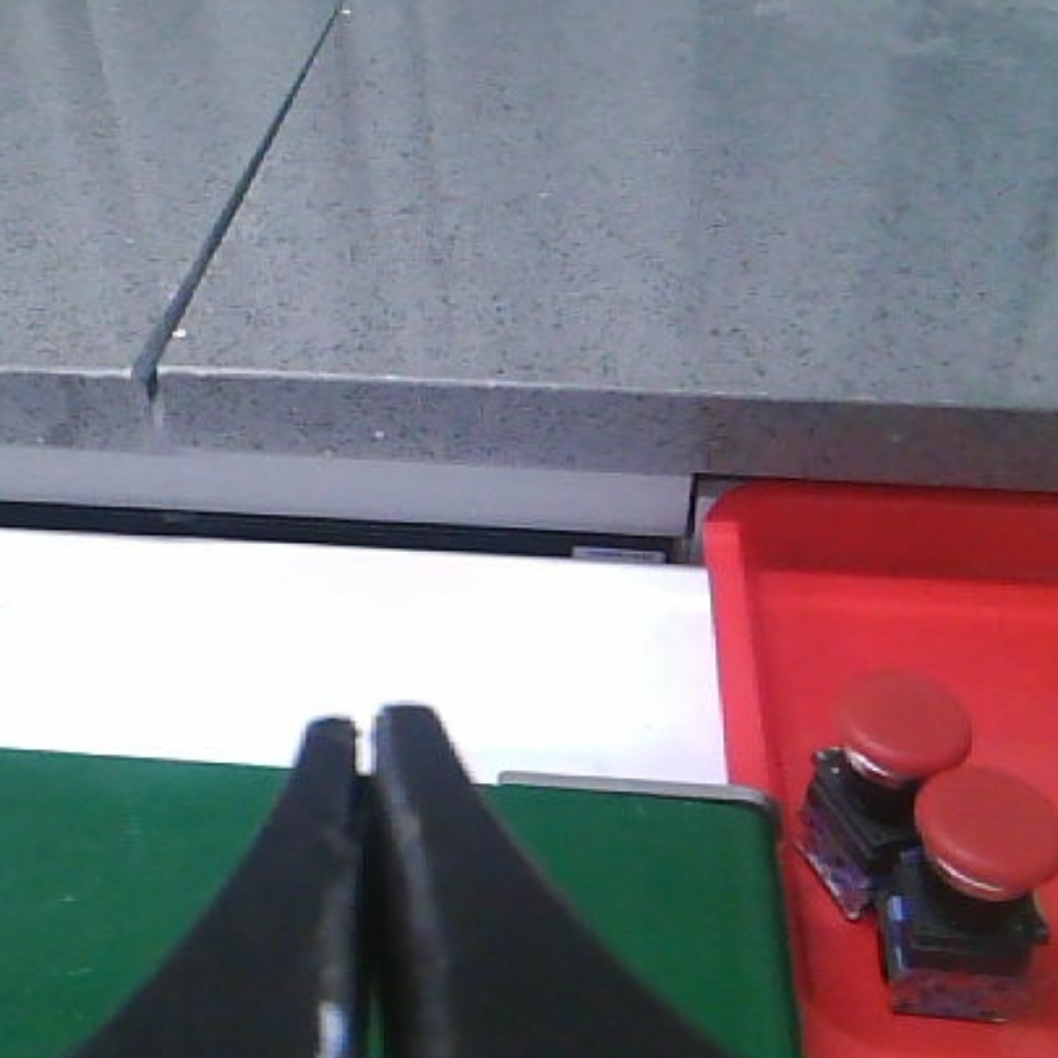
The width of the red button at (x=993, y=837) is 3.9 centimeters.
